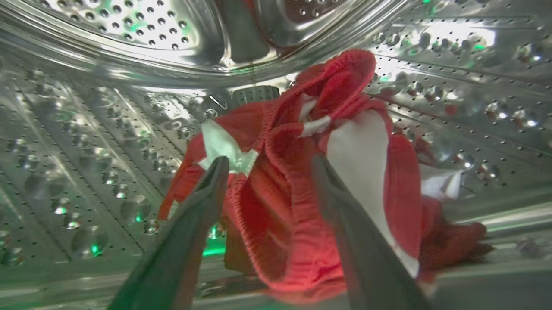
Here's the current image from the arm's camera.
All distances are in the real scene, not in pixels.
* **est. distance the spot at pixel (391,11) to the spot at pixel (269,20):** 6.1 inches.
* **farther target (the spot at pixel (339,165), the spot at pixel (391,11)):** The spot at pixel (391,11).
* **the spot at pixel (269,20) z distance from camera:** 11.0 inches.
